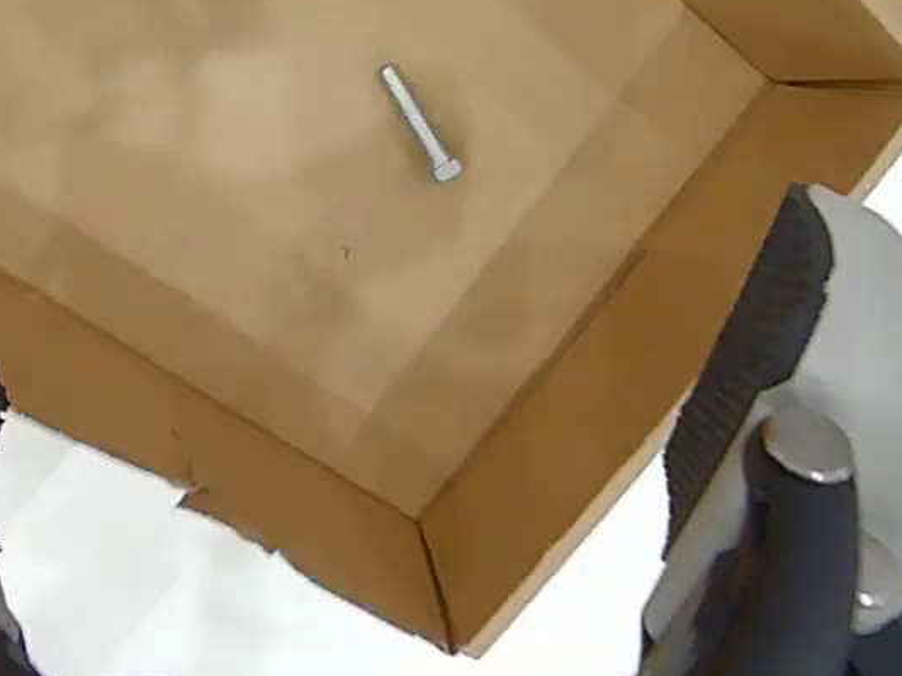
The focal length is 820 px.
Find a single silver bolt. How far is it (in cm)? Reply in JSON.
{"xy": [418, 121], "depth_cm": 25.7}
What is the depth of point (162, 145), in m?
0.257
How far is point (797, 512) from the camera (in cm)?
7.6
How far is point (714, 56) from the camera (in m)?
0.271
